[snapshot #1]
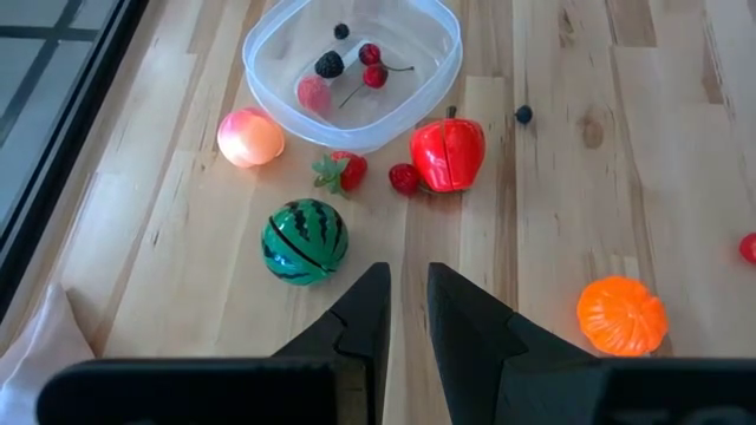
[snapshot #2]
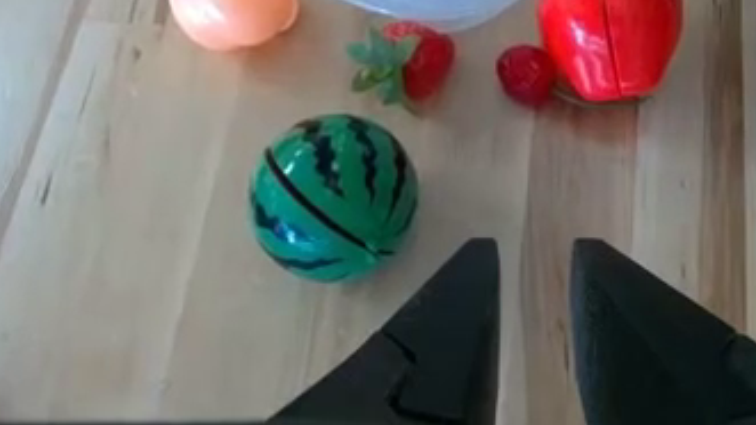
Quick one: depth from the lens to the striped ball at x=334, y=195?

25.0 cm, roughly.

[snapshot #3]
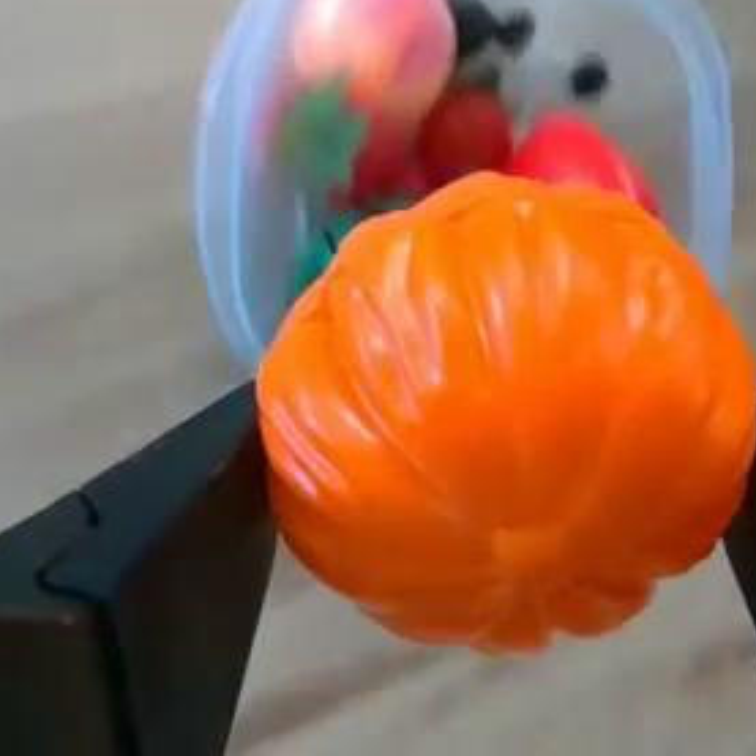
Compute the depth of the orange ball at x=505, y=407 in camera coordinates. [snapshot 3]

About 7.7 cm.

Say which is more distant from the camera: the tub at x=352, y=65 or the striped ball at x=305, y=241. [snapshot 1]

The tub is farther.

